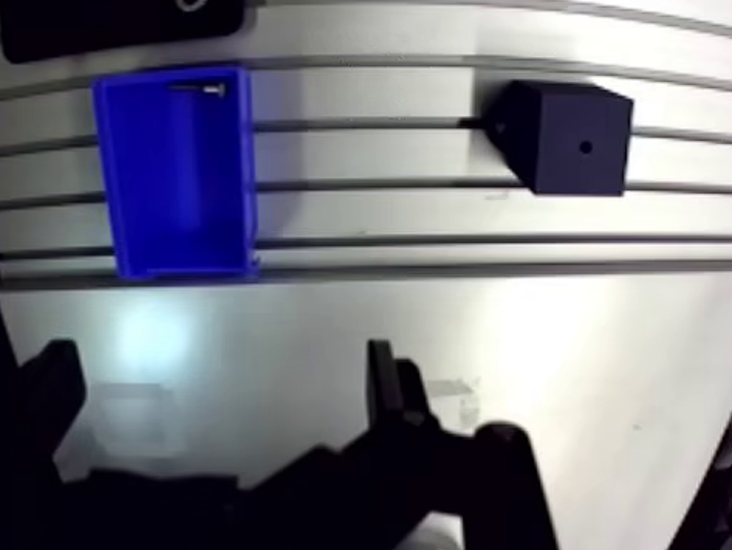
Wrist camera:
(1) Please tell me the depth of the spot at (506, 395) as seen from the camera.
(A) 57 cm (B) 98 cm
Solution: (A) 57 cm
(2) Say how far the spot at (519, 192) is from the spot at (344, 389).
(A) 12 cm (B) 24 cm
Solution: (B) 24 cm
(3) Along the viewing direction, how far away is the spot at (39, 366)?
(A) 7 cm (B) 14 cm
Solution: (B) 14 cm
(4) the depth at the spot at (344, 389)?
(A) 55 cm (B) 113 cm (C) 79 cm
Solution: (A) 55 cm
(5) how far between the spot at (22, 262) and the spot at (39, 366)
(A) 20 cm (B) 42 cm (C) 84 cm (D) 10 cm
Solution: (B) 42 cm
